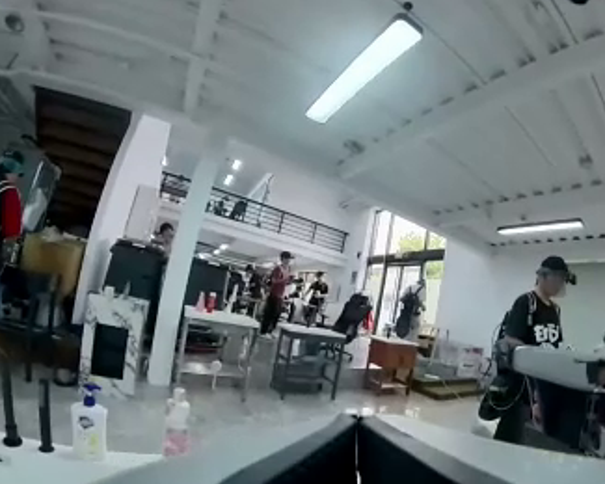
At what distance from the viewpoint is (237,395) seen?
8.843 feet

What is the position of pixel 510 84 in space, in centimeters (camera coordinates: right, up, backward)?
(140.0, 117.5, -154.8)

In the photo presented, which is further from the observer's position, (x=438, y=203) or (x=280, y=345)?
(x=438, y=203)

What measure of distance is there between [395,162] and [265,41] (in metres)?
2.02

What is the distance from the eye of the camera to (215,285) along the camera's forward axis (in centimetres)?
317.2

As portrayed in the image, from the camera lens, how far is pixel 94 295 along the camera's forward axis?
205.0 centimetres

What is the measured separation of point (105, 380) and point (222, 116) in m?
2.82

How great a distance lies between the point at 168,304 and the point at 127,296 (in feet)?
1.39

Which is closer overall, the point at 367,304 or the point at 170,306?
the point at 170,306

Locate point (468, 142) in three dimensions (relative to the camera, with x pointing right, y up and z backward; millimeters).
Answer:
(1624, 1060, -2491)

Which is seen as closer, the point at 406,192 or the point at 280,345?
the point at 280,345

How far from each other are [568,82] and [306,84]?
2124mm

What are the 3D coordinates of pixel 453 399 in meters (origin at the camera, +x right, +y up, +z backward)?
(2.239, -2.384, -3.442)

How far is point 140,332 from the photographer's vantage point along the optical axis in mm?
2181

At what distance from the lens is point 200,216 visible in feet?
9.56

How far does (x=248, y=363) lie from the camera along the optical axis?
276.6 cm

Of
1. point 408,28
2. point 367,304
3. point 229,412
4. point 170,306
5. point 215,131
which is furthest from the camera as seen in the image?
point 367,304

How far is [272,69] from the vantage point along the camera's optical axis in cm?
234.3

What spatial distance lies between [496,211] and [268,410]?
3849mm

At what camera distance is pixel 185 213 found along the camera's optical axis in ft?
9.35

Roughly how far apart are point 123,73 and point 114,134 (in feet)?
3.21

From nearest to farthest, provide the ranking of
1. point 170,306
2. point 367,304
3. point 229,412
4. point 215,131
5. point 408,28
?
point 408,28, point 229,412, point 170,306, point 215,131, point 367,304

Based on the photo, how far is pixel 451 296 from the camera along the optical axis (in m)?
5.21
